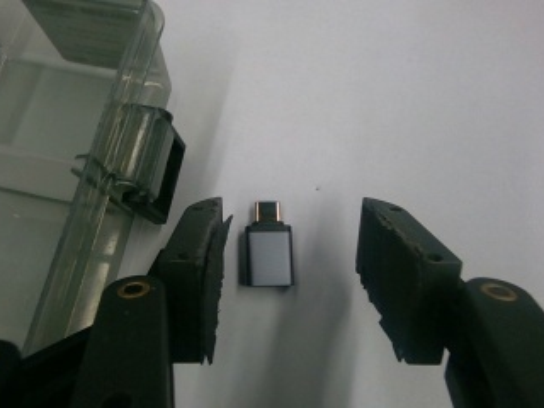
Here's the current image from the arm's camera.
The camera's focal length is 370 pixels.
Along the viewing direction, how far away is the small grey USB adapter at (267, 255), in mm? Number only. 113
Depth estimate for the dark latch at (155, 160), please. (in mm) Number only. 94
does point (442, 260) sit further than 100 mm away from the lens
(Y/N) N
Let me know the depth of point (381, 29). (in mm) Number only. 146
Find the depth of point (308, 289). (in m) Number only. 0.118
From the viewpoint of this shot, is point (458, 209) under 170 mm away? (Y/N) Y
